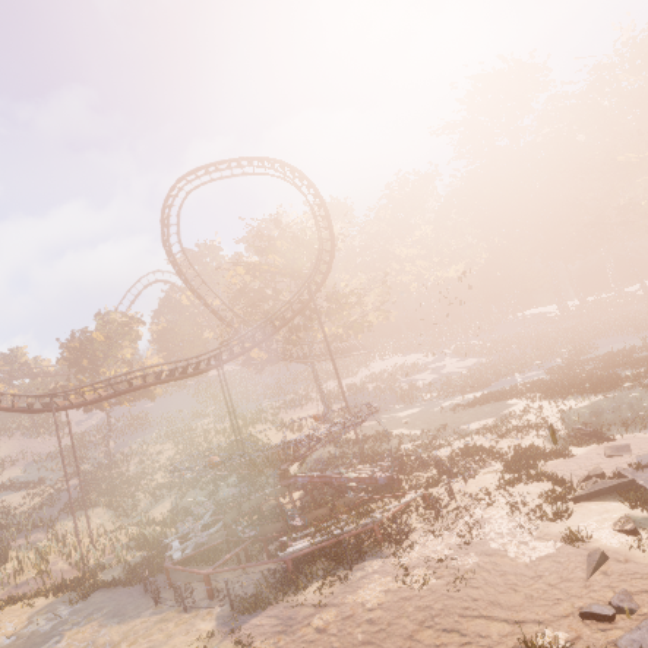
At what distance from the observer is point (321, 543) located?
53.2 ft

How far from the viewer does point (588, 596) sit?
37.4 ft

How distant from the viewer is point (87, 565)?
940 inches

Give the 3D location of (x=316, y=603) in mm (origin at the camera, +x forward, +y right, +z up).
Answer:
(13625, -297, -7734)

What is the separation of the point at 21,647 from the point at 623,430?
26.2 metres

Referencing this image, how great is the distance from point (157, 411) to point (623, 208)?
6439 centimetres

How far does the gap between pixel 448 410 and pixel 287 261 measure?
60.9ft

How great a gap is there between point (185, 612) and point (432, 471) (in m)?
13.0

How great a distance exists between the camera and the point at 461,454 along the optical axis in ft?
81.6

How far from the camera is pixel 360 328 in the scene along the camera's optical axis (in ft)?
144

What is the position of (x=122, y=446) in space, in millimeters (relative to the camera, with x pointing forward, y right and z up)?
(53254, -23661, -14197)

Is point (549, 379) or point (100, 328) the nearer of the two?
point (549, 379)

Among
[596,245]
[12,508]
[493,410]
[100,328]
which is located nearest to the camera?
[493,410]

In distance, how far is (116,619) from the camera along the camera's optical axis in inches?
662

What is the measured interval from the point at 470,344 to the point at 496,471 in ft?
155

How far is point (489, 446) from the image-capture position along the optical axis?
24.4m

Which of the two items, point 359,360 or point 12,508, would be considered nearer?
point 12,508

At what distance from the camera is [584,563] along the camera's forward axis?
12.8 metres

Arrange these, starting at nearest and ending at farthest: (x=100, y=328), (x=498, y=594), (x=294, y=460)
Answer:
(x=498, y=594), (x=294, y=460), (x=100, y=328)

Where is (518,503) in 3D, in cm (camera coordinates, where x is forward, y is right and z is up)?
(1702, 643, -600)

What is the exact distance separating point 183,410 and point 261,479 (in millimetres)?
34295

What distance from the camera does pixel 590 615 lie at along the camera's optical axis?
10574mm

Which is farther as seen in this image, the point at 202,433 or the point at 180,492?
the point at 202,433
